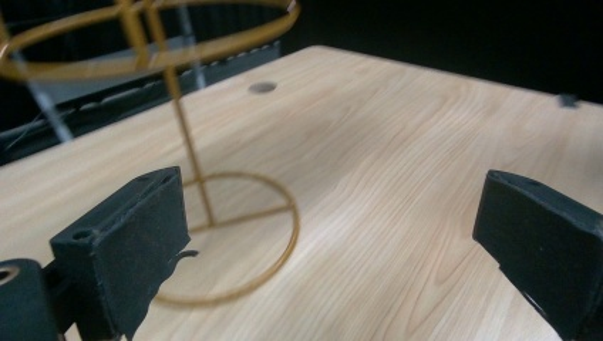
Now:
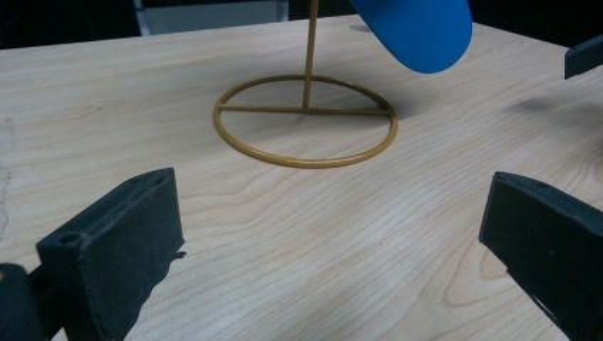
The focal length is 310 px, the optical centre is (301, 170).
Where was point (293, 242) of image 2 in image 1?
out of view
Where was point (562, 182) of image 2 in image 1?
[439, 247]
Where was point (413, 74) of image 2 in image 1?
[310, 143]
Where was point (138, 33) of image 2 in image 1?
[36, 103]
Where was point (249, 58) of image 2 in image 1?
[152, 163]
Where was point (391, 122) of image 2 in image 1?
[294, 216]
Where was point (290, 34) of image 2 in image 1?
[191, 115]
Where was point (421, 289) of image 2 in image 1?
out of view
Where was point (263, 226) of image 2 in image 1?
out of view
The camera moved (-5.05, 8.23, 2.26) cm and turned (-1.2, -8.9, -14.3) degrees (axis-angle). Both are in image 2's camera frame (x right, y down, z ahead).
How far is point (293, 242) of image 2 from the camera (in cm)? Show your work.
Same point in image 1: out of view, so can't triangulate
Depth by eye ≈ 16.5 cm
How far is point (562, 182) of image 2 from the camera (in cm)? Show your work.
Same point in image 1: (439, 247)
Lens distortion: small
Corrected for the turn = (439, 247) rotated by (1.2, 8.9, 14.3) degrees = (475, 286)
Disparity in y = 286 − 182 = 104 px
Pixels from centre = 286 − 170 = 116 px
Depth = (focal length × move down − pixels from centre × move ahead) / disparity = (310 × 8.23 − 116 × 2.26) / 104 = (2551.3 − 262.16) / 104 = 2289.14 / 104 = 22.0 cm
